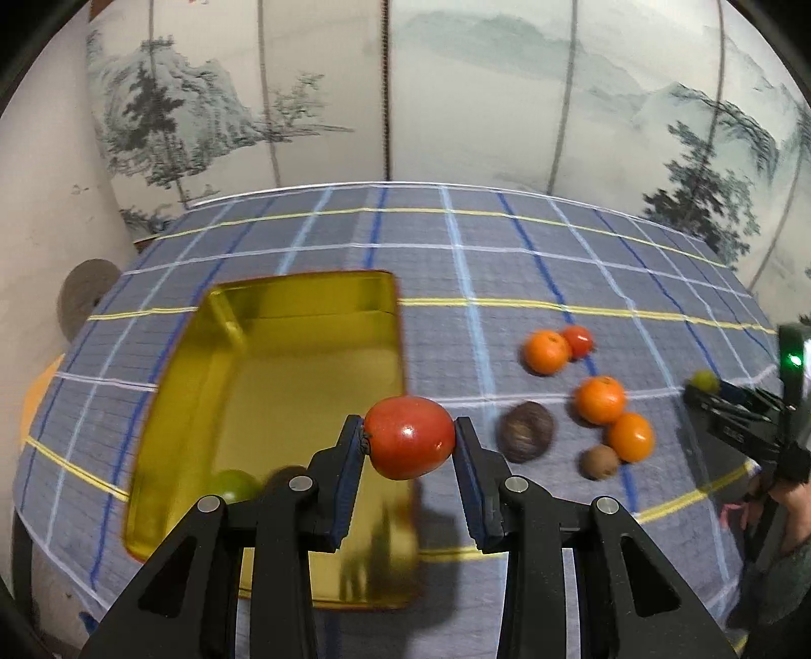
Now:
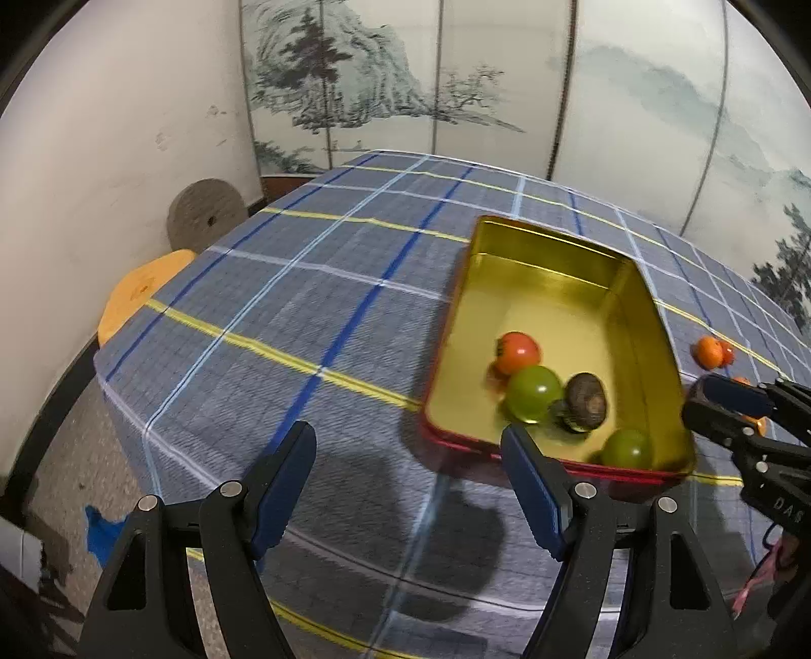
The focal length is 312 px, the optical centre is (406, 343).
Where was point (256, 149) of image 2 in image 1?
[123, 217]
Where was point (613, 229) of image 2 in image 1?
[427, 217]
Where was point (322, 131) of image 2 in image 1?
[173, 184]
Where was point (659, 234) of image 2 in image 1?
[501, 201]
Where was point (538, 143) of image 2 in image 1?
[369, 138]
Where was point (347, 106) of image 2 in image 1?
[189, 153]
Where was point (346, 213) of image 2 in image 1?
[141, 306]
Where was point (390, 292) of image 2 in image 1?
[152, 397]
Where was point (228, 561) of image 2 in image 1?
on the gripper
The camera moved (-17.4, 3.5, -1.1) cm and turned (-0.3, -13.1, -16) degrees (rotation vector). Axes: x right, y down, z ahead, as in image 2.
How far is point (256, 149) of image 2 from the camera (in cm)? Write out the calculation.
In image 1: (123, 217)
Lens distortion: too large to triangulate
Depth ~ 131.3 cm
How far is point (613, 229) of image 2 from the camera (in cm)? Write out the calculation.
In image 1: (427, 217)
Lens distortion: too large to triangulate
Depth ~ 41.5 cm
